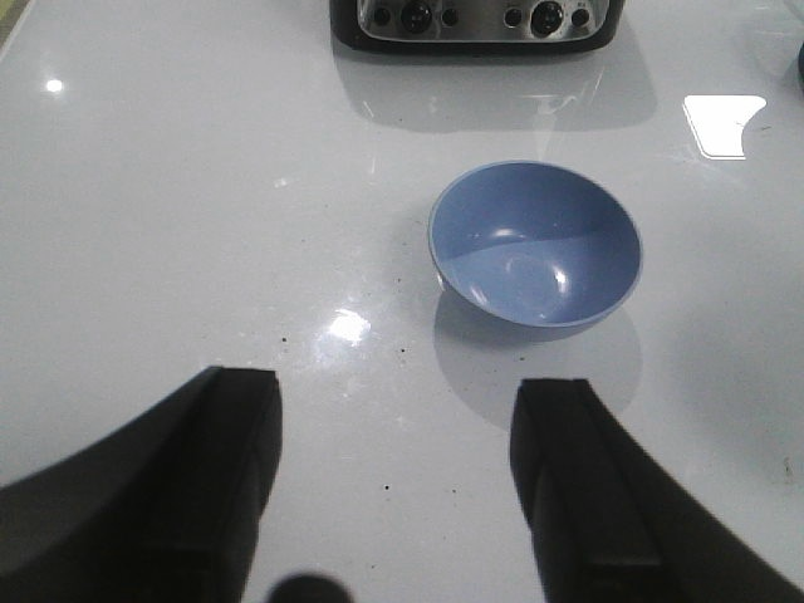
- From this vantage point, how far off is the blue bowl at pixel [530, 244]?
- 447 millimeters
